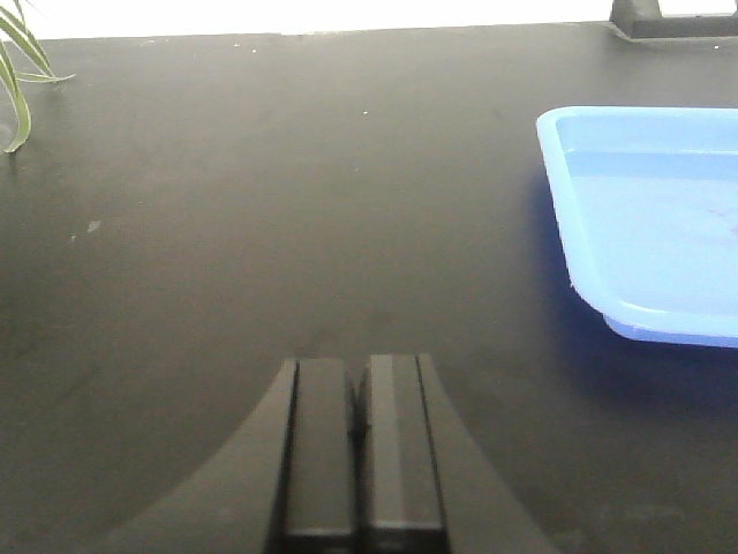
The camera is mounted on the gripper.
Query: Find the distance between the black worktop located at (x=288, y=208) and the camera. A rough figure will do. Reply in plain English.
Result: The black worktop located at (x=288, y=208) lies at roughly 42 cm from the camera.
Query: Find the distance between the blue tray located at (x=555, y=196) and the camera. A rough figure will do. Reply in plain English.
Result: The blue tray located at (x=555, y=196) lies at roughly 35 cm from the camera.
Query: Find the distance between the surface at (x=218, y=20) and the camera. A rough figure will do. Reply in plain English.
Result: The surface at (x=218, y=20) lies at roughly 79 cm from the camera.
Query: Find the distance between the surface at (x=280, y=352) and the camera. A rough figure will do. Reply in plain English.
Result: The surface at (x=280, y=352) lies at roughly 30 cm from the camera.
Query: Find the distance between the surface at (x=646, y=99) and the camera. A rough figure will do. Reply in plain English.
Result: The surface at (x=646, y=99) lies at roughly 55 cm from the camera.
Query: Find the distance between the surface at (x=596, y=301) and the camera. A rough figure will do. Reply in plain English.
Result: The surface at (x=596, y=301) lies at roughly 28 cm from the camera.
